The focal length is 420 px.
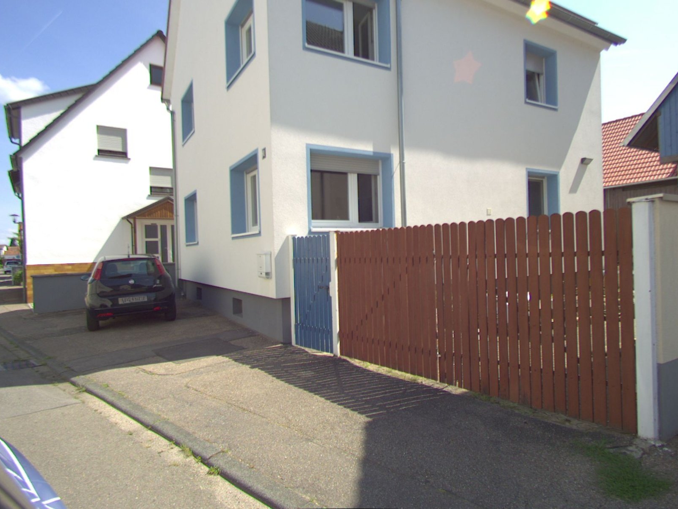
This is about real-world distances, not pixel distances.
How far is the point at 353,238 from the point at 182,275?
9.18 m

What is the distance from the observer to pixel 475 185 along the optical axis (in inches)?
338

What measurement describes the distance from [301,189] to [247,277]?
6.54ft

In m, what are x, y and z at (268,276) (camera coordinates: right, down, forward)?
(-1.12, 0.34, 6.73)

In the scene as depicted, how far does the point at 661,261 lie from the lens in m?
2.88

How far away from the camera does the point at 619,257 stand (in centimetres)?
306

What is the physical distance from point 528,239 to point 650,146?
16.1 meters

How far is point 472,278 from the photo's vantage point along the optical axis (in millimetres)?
4071

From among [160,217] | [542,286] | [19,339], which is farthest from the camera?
[160,217]

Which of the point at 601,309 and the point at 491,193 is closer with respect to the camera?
the point at 601,309

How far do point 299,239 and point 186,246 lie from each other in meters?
7.20

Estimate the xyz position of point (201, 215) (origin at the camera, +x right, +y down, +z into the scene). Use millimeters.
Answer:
(-3408, -949, 10609)

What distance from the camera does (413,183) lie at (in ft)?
25.5

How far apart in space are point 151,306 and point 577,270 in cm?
787

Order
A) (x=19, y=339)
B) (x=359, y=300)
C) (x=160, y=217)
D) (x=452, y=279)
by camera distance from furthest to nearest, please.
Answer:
1. (x=160, y=217)
2. (x=19, y=339)
3. (x=359, y=300)
4. (x=452, y=279)

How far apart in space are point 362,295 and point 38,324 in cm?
831

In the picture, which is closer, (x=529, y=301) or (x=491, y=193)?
(x=529, y=301)

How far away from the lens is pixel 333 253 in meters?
5.70

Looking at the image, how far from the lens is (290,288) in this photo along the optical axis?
656cm

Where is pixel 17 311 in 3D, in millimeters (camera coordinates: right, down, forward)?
(-9361, 1599, 12619)

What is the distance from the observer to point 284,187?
652 centimetres

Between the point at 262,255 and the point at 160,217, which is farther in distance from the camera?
the point at 160,217

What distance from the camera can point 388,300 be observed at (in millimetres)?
4907
